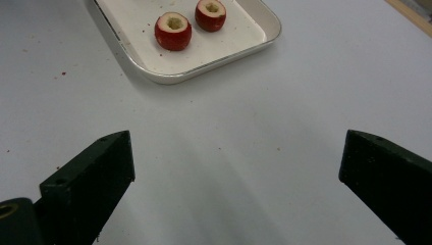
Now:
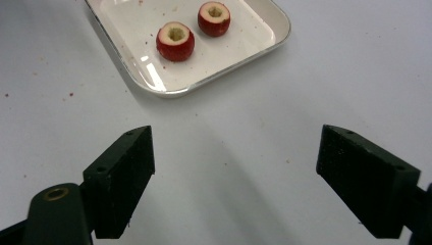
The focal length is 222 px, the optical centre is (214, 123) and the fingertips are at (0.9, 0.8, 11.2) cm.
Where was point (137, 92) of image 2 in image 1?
[132, 76]
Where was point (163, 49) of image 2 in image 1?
[161, 36]
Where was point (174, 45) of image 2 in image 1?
[172, 33]
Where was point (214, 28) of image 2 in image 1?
[210, 22]
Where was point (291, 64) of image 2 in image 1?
[281, 62]
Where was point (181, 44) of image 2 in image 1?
[180, 32]
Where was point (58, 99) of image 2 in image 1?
[49, 77]
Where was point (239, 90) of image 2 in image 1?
[232, 82]
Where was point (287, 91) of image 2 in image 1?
[277, 86]
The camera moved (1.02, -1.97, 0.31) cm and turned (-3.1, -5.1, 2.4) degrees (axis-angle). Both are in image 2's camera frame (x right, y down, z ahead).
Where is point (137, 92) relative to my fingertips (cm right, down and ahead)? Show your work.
Same point in image 1: (132, 76)
Lens distortion: small
Without the rotation = (132, 76) rotated by (3.1, 5.1, -2.4) degrees = (151, 68)
Disparity in y = 68 - 92 = -24 px
Pixels from centre = 68 - 123 = -55 px
Depth = (focal length * move down - pixels from centre * move ahead) / disparity = (222 * (-1.97) - (-55) * 0.31) / (-24) = (-437.34 - (-17.05)) / (-24) = -420.29 / (-24) = 17.5 cm
Right of the camera = (x - centre x) * depth / focal length = (137 - 214) * 17.5 / 222 = -6.1 cm
Down from the camera = (y - centre y) * depth / focal length = (92 - 123) * 17.5 / 222 = -2.4 cm
Offset = (right, down, depth) - fingertips = (-6.1, -2.4, 17.5) - (0.9, 0.8, 11.2) = (-7.0, -3.2, 6.3) cm
Between the fingers? no
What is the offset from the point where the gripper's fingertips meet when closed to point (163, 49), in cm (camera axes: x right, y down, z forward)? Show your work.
Same point in image 1: (161, 36)
Lens distortion: small
Without the rotation = (161, 36) rotated by (3.1, 5.1, -2.4) degrees = (177, 25)
Disparity in y = 25 - 49 = -24 px
Pixels from centre = 25 - 123 = -98 px
Depth = (focal length * move down - pixels from centre * move ahead) / disparity = (222 * (-1.97) - (-98) * 0.31) / (-24) = (-437.34 - (-30.38)) / (-24) = -406.96 / (-24) = 17.0 cm
Right of the camera = (x - centre x) * depth / focal length = (163 - 214) * 17.0 / 222 = -3.9 cm
Down from the camera = (y - centre y) * depth / focal length = (49 - 123) * 17.0 / 222 = -5.7 cm
Offset = (right, down, depth) - fingertips = (-3.9, -5.7, 17.0) - (0.9, 0.8, 11.2) = (-4.8, -6.5, 5.8) cm
Between the fingers? no
